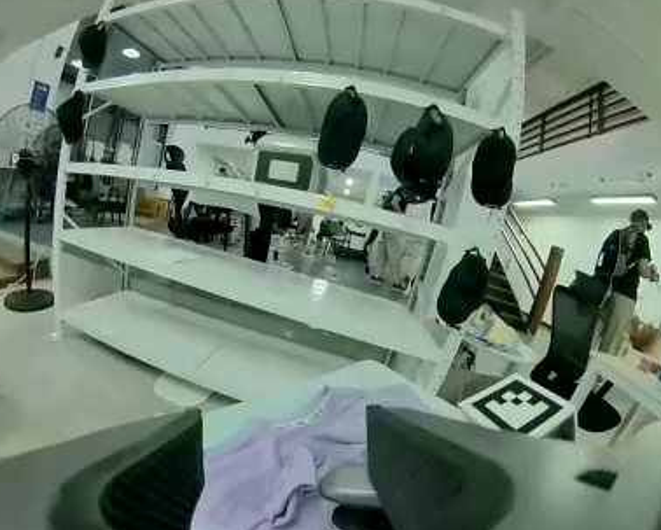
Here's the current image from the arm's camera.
> The spot at pixel (401, 81) or the garment at (277, 441): which one is nearer the camera? Use a full sentence.
For the spot at pixel (401, 81) versus the garment at (277, 441), closer to the camera is the garment at (277, 441).
> The spot at pixel (324, 168) is it farther from camera than the spot at pixel (173, 277)?
Yes
> how far behind the spot at pixel (114, 385), depth-wise, is the spot at pixel (334, 51)? Use mm. Use a full sentence.
The distance from the camera to the spot at pixel (334, 51) minus the distance to the spot at pixel (114, 385) comes out to 289 mm.
